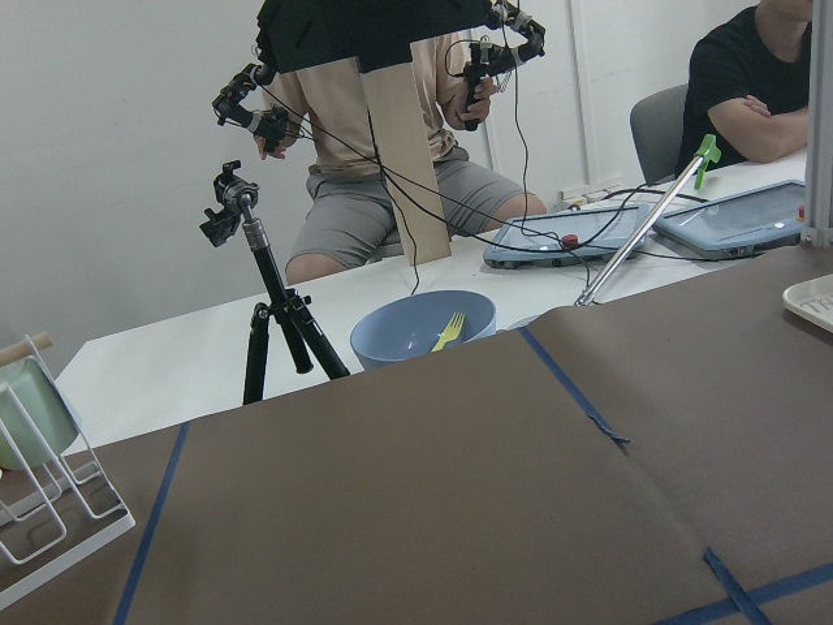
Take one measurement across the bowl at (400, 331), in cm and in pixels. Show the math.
Actual size ~ 19.8 cm
Edge pixels: (350, 344), (493, 304)
Size in pixels = sqrt((493 - 350)**2 + (344 - 304)**2) = 148 px
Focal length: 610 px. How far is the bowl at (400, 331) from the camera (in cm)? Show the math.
Distance from the camera = focal length * actual size / size in pixels = 610 * 19.8 / 148 = 81.6 cm
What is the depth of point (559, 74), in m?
2.49
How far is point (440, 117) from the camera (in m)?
1.63
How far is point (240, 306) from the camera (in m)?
1.30
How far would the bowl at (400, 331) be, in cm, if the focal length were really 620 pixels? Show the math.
Distance from the camera = focal length * actual size / size in pixels = 620 * 19.8 / 148 = 82.9 cm
